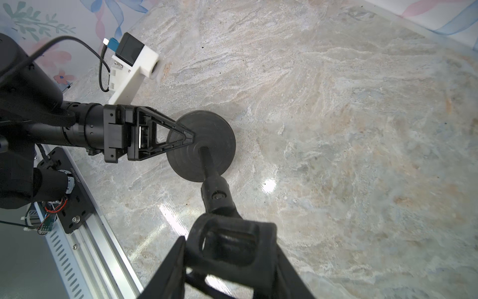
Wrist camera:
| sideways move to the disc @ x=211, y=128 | 28mm left. |
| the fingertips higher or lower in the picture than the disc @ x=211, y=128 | Lower. |
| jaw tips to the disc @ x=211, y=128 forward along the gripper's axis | 182mm. |
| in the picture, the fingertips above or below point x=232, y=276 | Above. |
